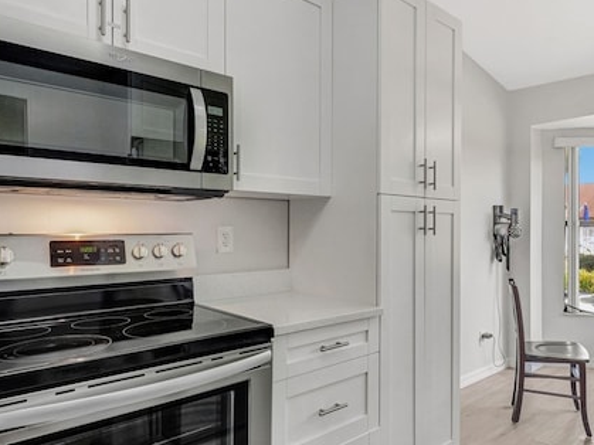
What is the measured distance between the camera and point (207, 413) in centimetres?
145

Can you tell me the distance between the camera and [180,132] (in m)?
1.70

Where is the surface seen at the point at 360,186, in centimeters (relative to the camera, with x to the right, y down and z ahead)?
(28, -16, 200)

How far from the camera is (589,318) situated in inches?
151

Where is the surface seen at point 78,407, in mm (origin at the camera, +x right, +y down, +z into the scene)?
(-509, 438, 1185)

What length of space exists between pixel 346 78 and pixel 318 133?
0.90 ft

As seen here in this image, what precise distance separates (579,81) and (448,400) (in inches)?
113

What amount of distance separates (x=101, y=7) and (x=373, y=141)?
106 cm

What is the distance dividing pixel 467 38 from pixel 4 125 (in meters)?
3.05

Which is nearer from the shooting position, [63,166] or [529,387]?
[63,166]

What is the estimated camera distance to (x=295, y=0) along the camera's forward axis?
2.06 m

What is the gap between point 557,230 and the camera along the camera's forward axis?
3912mm

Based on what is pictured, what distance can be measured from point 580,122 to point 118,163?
12.1 feet

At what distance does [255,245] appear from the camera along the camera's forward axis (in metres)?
2.28

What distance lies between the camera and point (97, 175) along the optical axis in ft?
5.07

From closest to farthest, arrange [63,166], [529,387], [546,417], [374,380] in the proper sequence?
[63,166], [374,380], [546,417], [529,387]

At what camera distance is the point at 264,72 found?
1964 mm

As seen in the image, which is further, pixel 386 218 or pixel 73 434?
pixel 386 218

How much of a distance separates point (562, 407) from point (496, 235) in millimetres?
1380

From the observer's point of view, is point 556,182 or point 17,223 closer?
point 17,223

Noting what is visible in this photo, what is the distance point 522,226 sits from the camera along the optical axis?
382cm

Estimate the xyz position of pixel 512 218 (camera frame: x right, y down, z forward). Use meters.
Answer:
(1.83, -0.03, 3.77)

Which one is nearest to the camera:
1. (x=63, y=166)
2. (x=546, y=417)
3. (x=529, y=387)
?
(x=63, y=166)
